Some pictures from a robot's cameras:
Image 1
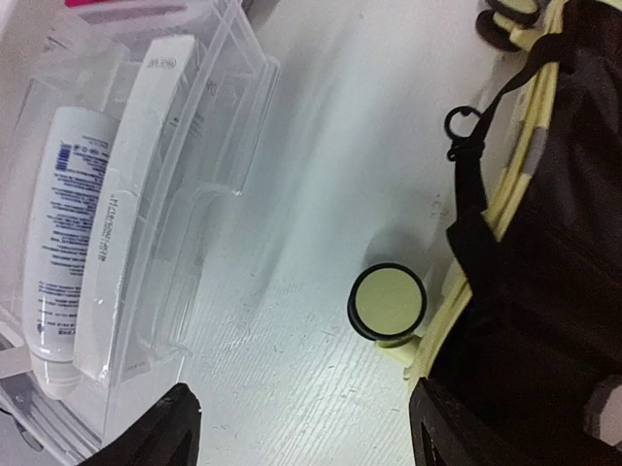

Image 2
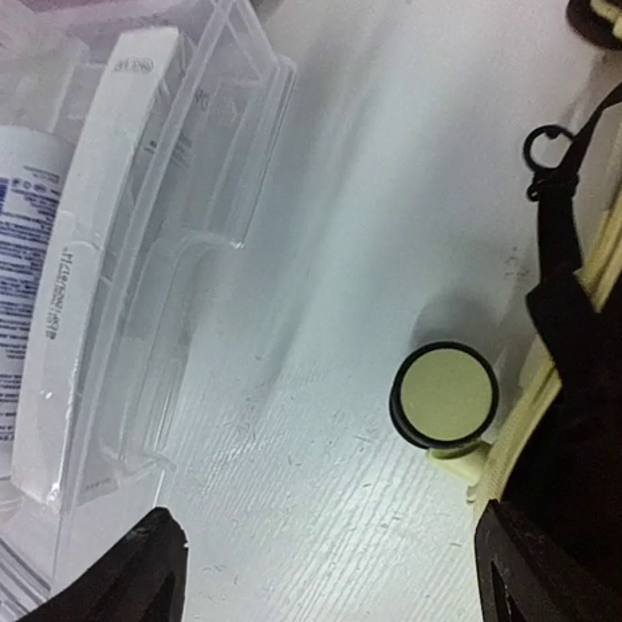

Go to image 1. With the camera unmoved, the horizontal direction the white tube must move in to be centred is right.
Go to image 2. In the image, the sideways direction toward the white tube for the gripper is left.
